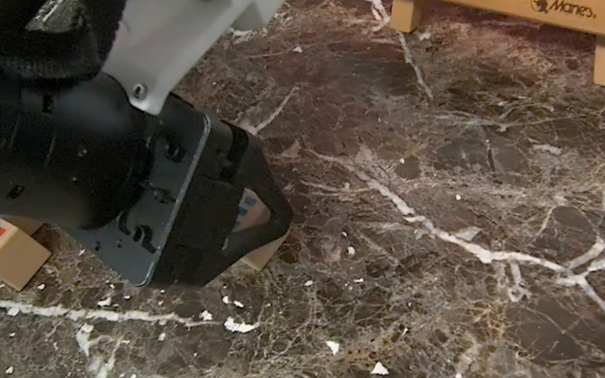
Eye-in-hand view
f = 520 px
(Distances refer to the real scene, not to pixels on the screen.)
The spot at (310, 350) and the spot at (49, 99) are 16 cm apart.
The spot at (65, 375) and the spot at (66, 182) are 18 cm apart.
The spot at (332, 333) and the spot at (278, 41) are 26 cm apart.
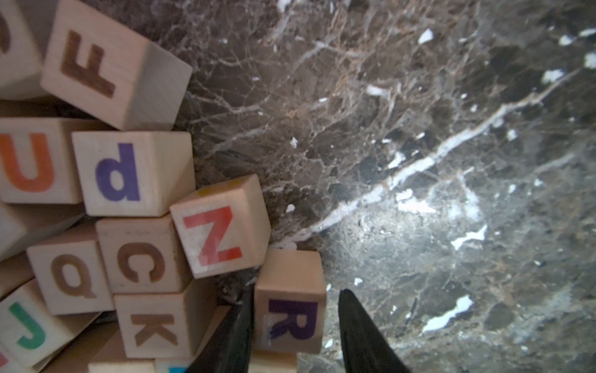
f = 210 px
The spot at (313, 114) and the spot at (245, 245) are 6 cm apart.
The spot at (456, 297) and the spot at (419, 243) are 4 cm apart.
The spot at (47, 309) and the spot at (437, 81) are 19 cm apart.
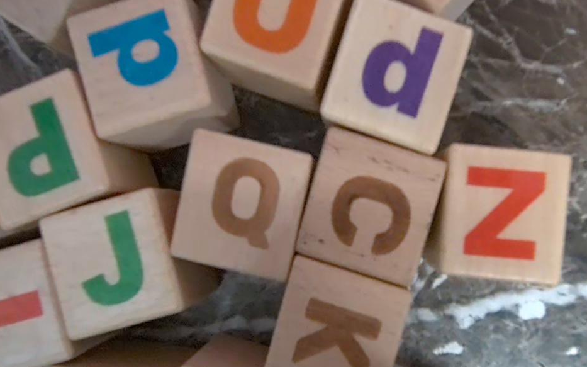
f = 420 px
The spot at (385, 196) and the spot at (255, 317) are 6 cm apart.
The spot at (435, 216) and the spot at (218, 106) are 6 cm apart.
The spot at (301, 135) and the spot at (486, 165) are 6 cm apart.
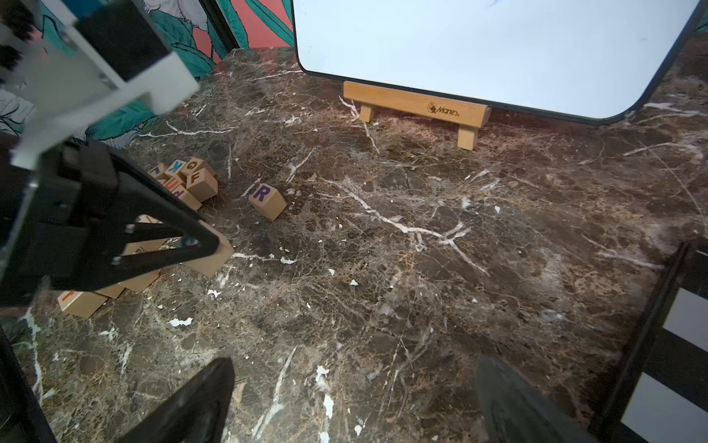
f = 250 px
The spot at (240, 28) and the spot at (305, 308) are 77 cm apart.
The spot at (296, 348) and the spot at (455, 254) are 18 cm apart.
The spot at (525, 342) and the spot at (453, 170) are 18 cm apart.
